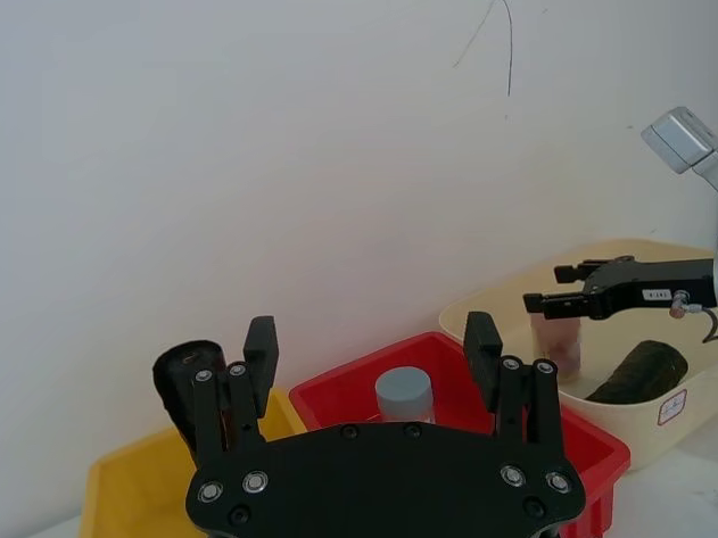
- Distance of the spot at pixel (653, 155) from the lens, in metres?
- About 0.686 metres
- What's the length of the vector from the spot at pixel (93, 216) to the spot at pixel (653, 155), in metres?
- About 0.758 metres
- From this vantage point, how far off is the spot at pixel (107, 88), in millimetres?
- About 352 millimetres
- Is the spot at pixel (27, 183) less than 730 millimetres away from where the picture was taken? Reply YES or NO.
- YES
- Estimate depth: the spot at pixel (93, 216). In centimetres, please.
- About 36.7 centimetres
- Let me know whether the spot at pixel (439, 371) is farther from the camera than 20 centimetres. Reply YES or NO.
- YES
